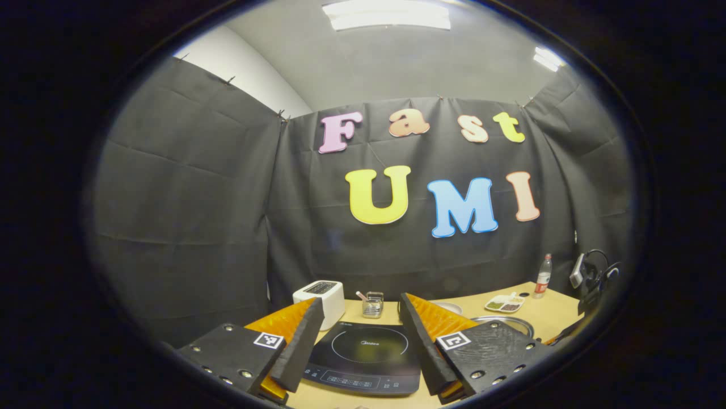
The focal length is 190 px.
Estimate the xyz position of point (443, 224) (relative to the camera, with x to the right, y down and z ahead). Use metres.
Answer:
(0.408, 0.089, 0.850)

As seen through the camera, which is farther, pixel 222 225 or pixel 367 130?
pixel 367 130

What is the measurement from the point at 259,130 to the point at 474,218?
1524 millimetres

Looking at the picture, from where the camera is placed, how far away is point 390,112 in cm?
108.1

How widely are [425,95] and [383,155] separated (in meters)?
2.079

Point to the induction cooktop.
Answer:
(366, 355)

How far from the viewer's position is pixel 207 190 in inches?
25.78

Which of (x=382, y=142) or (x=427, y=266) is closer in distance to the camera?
(x=427, y=266)

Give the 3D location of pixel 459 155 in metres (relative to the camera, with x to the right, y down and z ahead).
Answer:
(0.552, -0.345, 0.892)

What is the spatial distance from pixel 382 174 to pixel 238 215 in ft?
2.746

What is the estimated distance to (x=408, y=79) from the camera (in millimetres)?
1866

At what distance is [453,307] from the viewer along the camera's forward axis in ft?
1.926

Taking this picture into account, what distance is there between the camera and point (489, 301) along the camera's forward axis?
0.552 m

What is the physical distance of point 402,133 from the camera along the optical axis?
39.81 inches

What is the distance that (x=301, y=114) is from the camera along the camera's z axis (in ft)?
7.220

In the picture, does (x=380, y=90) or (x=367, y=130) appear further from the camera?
(x=380, y=90)

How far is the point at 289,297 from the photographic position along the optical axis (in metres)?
0.912

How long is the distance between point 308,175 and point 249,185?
38.2cm
